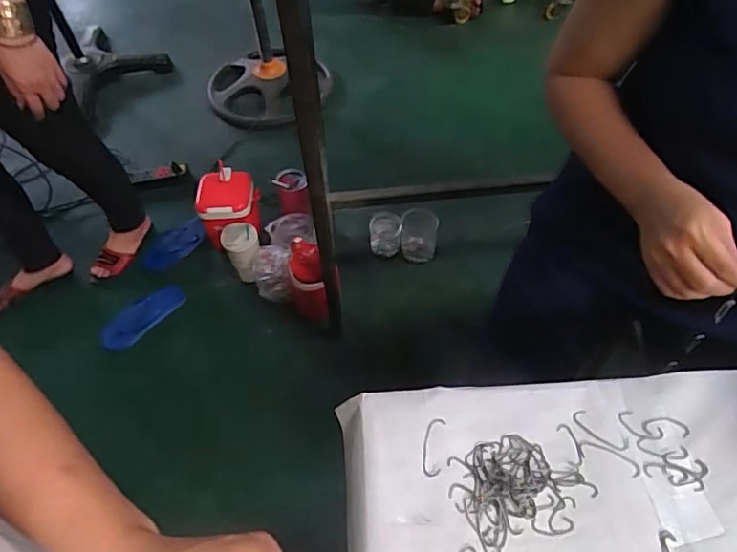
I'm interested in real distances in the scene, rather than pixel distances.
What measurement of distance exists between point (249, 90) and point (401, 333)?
115.6 cm

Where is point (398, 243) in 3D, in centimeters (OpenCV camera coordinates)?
(8.6, -9.6, 156.8)

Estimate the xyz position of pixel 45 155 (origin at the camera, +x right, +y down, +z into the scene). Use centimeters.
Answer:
(-70.9, -26.5, 118.0)

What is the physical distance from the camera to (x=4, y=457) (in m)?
0.287

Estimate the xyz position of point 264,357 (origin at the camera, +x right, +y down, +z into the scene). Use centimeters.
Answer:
(-26.9, 21.1, 139.1)

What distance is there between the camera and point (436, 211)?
1.562m

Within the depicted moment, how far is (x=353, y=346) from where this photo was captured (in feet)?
4.404

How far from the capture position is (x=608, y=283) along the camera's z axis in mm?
697

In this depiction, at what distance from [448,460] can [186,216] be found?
1346mm

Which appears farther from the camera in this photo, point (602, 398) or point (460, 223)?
point (460, 223)

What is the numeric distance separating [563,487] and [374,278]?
1.164m

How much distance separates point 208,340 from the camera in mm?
1356

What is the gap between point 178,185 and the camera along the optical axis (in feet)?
5.457

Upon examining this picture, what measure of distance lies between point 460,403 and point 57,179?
1661mm

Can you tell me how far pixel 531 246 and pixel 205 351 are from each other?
2.854ft

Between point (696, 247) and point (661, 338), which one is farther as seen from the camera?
point (661, 338)

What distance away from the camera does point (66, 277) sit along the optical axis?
1461mm

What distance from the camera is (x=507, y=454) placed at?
47.2 cm

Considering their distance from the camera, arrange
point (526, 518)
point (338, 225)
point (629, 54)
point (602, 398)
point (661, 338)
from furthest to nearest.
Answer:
1. point (338, 225)
2. point (661, 338)
3. point (629, 54)
4. point (602, 398)
5. point (526, 518)

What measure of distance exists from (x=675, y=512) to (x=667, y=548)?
0.101 ft

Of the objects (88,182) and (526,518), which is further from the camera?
(88,182)

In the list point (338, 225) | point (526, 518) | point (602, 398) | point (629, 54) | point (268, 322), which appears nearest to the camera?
point (526, 518)

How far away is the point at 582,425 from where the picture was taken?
486mm
